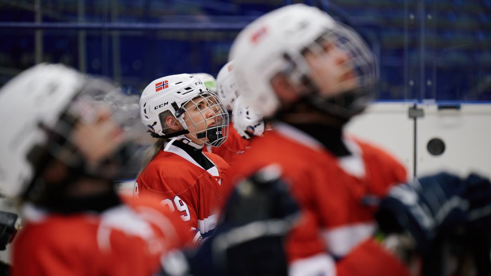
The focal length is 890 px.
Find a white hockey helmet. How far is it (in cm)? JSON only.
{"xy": [289, 59], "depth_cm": 200.4}
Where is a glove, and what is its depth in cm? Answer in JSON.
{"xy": [425, 208], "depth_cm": 193.7}
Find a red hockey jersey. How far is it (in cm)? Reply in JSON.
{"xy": [97, 240], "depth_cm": 195.5}
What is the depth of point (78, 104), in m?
2.022
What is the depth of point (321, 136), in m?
2.019
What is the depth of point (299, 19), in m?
2.032
